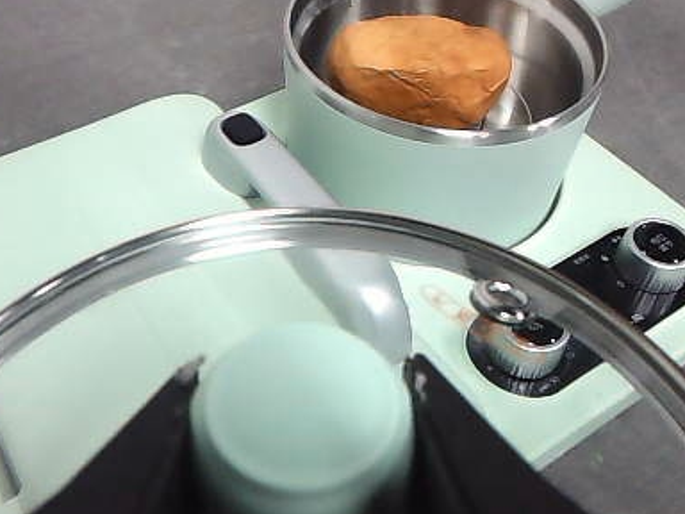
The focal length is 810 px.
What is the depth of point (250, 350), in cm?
11.1
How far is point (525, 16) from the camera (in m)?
0.433
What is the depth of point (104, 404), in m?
0.314
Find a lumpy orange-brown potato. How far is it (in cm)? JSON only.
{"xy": [418, 68], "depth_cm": 38.8}
